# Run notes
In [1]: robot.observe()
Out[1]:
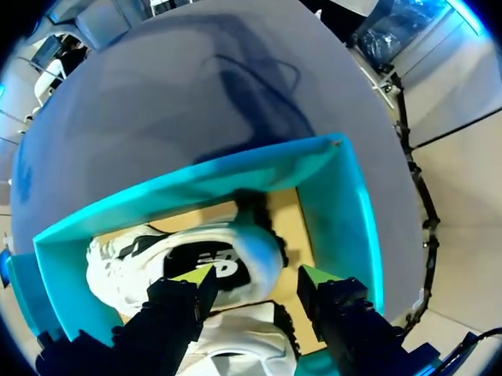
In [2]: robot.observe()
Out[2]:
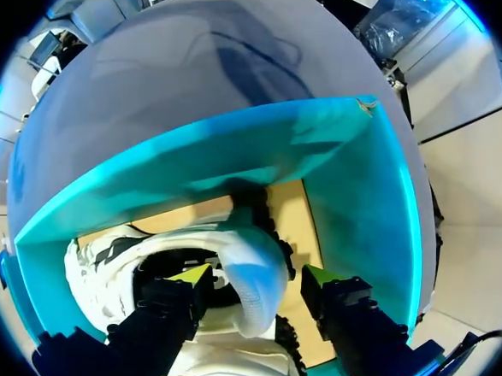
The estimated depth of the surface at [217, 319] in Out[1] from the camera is 0.188 meters.
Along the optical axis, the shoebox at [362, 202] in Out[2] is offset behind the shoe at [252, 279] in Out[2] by 0.022 meters.
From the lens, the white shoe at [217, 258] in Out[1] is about 0.182 meters away.
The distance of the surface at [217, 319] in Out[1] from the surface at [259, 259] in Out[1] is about 0.158 meters.
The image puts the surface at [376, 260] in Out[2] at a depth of 0.081 meters.
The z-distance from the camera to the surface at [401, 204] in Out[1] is 0.234 meters.
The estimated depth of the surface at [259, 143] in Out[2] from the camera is 0.077 meters.
